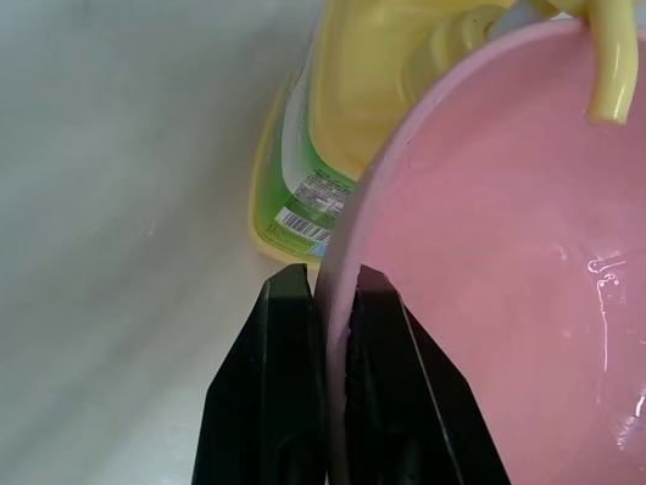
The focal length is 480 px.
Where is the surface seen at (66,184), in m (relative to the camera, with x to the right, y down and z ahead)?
(-0.129, -0.029, 0.235)

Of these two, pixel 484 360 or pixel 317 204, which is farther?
pixel 317 204

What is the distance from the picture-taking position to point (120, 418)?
0.216 meters

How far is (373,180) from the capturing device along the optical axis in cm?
7.1

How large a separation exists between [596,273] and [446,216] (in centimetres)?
5.7

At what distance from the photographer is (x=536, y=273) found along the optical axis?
5.54 inches

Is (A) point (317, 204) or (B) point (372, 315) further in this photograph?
(A) point (317, 204)

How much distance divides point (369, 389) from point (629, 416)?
0.126 metres

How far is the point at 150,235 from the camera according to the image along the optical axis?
0.788ft

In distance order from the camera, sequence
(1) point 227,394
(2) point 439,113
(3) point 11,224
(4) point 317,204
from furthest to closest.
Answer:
(3) point 11,224
(4) point 317,204
(2) point 439,113
(1) point 227,394

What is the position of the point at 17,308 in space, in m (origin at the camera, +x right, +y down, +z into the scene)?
(-0.141, 0.031, 0.215)

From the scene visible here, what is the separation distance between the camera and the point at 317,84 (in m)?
0.149

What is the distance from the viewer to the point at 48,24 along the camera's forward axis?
0.834 ft

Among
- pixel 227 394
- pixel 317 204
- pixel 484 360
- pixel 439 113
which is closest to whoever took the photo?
pixel 227 394

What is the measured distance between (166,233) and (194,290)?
0.108 feet

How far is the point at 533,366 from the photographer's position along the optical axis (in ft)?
0.466

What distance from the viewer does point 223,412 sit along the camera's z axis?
0.060 metres

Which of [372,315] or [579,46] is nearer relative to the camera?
[372,315]

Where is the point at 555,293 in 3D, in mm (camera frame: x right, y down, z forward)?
(68, 15, 143)

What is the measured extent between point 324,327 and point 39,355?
0.196 m

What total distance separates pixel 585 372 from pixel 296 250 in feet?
0.413

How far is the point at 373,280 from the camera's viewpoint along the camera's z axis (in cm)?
7.9
